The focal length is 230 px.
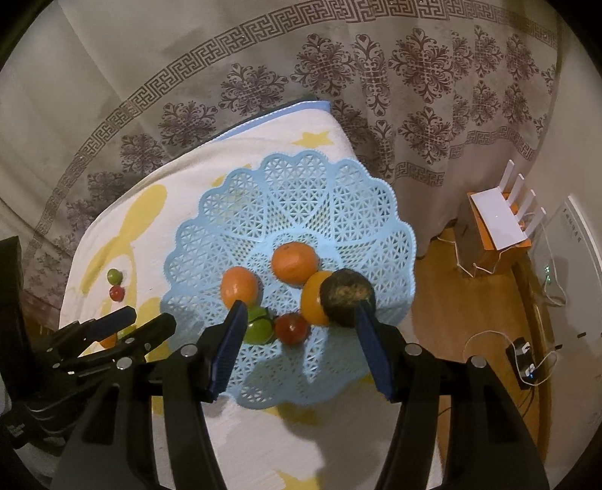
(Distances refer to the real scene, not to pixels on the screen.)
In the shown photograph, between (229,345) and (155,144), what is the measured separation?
539 millimetres

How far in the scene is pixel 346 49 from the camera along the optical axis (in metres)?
0.302

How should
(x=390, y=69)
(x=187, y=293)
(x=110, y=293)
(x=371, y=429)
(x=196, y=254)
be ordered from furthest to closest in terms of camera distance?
(x=390, y=69) → (x=110, y=293) → (x=196, y=254) → (x=187, y=293) → (x=371, y=429)

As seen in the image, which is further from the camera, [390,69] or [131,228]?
[131,228]

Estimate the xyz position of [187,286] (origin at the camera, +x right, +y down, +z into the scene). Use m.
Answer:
(-0.108, 0.040, 0.202)

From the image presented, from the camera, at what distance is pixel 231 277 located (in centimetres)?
19.6

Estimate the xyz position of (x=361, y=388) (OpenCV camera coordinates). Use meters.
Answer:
(0.046, 0.109, 0.150)

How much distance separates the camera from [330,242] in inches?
8.51

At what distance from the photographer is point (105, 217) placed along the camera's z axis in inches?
17.91

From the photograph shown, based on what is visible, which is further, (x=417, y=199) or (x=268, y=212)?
(x=417, y=199)

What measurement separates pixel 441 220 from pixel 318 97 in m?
0.659

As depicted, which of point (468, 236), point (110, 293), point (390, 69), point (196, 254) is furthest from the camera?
point (468, 236)

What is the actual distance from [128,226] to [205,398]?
459 mm

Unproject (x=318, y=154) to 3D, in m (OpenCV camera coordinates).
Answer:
(0.016, -0.081, 0.199)

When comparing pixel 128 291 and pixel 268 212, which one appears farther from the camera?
pixel 128 291

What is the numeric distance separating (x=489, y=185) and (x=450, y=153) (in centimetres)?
32.2

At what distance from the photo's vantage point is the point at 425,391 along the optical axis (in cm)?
5.4

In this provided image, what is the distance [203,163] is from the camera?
1.171 feet

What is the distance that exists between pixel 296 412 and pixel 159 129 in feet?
1.792

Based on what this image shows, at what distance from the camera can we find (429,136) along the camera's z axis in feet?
1.271

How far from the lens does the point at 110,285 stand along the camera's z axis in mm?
323

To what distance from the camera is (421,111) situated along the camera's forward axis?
0.352 m

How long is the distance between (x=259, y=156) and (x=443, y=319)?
0.823m
